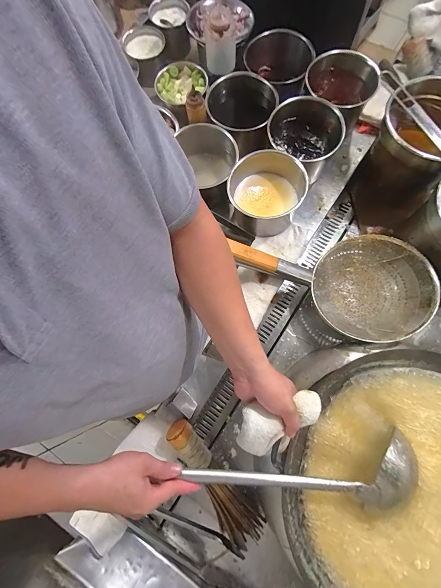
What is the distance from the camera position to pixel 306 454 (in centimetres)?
48.3

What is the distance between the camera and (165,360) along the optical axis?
1.255 feet

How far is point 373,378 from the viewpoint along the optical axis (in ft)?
1.631

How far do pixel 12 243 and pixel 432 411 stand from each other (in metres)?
0.631

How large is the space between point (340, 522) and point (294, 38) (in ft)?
3.516

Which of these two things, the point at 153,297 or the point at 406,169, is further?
the point at 406,169

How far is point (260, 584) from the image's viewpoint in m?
0.575

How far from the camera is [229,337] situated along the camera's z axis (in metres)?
0.373

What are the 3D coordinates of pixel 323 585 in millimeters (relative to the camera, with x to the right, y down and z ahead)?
(159, 452, 418)

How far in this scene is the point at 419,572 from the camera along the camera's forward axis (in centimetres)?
41.7

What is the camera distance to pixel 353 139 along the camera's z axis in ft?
2.536

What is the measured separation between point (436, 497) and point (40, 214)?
65.9 cm

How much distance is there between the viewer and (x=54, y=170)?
178 millimetres

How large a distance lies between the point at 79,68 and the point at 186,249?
189mm

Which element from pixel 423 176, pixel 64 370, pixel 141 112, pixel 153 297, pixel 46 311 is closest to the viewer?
pixel 46 311

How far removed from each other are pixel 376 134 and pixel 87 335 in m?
0.883

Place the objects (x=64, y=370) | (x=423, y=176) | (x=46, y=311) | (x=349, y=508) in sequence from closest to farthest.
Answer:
(x=46, y=311)
(x=64, y=370)
(x=349, y=508)
(x=423, y=176)

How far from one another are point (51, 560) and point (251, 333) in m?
0.588

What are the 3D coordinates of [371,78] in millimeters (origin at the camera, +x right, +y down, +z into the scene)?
(382, -545, 682)

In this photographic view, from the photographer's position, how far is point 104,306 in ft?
0.848

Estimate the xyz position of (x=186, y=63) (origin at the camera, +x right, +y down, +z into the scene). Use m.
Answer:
(-0.089, -0.606, 0.710)

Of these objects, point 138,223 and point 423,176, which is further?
point 423,176

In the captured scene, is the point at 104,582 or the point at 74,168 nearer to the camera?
the point at 74,168
